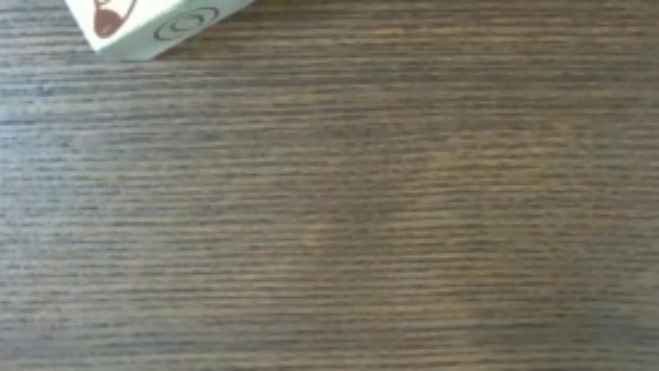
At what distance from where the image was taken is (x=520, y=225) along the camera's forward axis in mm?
178

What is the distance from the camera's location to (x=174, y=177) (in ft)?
0.613

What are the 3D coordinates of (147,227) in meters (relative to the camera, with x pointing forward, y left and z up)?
(0.189, 0.041, -0.010)

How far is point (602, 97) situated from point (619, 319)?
0.171 ft

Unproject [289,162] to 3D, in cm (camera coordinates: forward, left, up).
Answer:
(18.3, 0.8, 0.5)

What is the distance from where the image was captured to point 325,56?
179 millimetres

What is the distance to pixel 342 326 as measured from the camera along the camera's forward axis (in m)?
0.186

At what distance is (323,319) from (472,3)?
0.081 m

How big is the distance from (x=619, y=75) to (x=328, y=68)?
6.7 cm

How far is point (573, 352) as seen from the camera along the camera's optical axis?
0.180m

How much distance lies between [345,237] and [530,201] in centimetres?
4.4

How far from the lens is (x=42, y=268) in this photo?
0.635ft

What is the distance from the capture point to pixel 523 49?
0.173 metres

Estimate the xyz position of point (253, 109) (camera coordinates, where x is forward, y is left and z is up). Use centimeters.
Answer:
(18.3, 1.7, 1.8)

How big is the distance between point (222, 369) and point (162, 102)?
6.4cm

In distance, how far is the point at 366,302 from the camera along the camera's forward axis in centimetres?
18.5

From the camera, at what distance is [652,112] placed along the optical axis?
171 millimetres

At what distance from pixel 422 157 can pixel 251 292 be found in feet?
0.167
